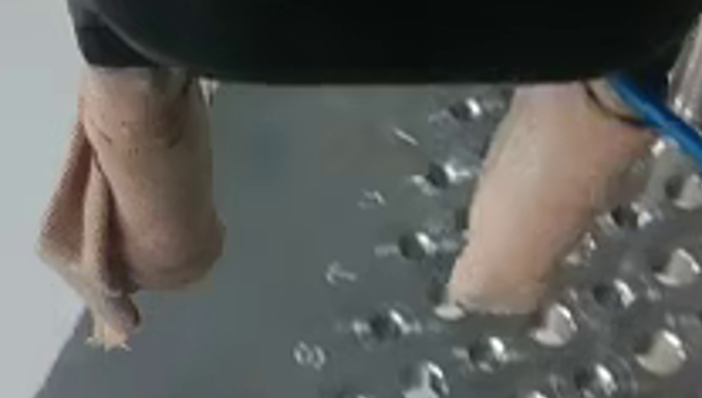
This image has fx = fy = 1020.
The 3D distance between point <497, 234> and point <258, 207> comes to 88 millimetres.
Point <599, 244> lies at roughly 216 millimetres from the camera.
Relative to the camera, point <65, 139> sits at a depth of 244 millimetres.
